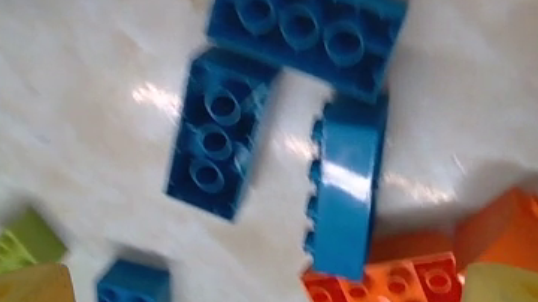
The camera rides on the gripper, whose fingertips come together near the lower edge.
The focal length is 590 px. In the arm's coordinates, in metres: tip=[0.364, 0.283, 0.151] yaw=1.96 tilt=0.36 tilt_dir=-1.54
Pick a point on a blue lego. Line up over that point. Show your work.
Blue lego: at (283, 12)
Spot straight below the gripper: (380, 72)
Error right in the image ≈ -0.034 m
Error up in the image ≈ 0.017 m
Image right, in the arm's axes = (cos(yaw), sin(yaw)) = (cos(1.96), sin(1.96)) = (-0.379, 0.925)
Image up, in the arm's axes = (-sin(yaw), cos(yaw)) = (-0.925, -0.379)
Move = error right · image right + error up · image up = -0.034 · (-0.379, 0.925) + 0.017 · (-0.925, -0.379) = (-0.003, -0.038) m
New position = tip + move = (0.364, 0.283) + (-0.003, -0.038) = (0.361, 0.245) m
Length of the move = √((-0.003)² + (-0.038)²) = 0.038 m
Lined up already (within 0.02 m)? 0.038 ≥ 0.02, so no
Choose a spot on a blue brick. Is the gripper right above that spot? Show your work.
Blue brick: at (133, 292)
Spot straight below the gripper: (380, 72)
Error right in the image ≈ -0.107 m
Error up in the image ≈ -0.122 m
Image right, in the arm's axes = (cos(yaw), sin(yaw)) = (cos(1.96), sin(1.96)) = (-0.379, 0.925)
Image up, in the arm's axes = (-sin(yaw), cos(yaw)) = (-0.925, -0.379)
Move = error right · image right + error up · image up = -0.107 · (-0.379, 0.925) + (-0.122) · (-0.925, -0.379) = (0.153, -0.053) m
New position = tip + move = (0.364, 0.283) + (0.153, -0.053) = (0.517, 0.230) m
Length of the move = √(0.153² + (-0.053)²) = 0.162 m
Lined up (within 0.02 m)? 0.162 ≥ 0.02, so no
